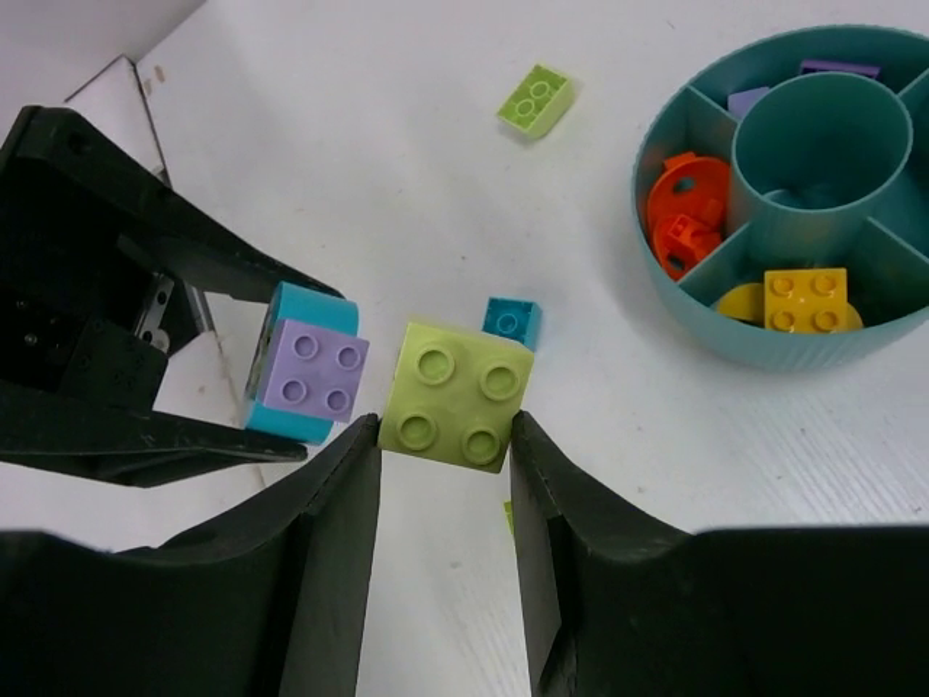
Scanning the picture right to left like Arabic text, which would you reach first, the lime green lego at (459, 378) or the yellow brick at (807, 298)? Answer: the yellow brick
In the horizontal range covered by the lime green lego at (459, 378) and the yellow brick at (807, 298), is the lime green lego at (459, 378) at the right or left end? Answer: left
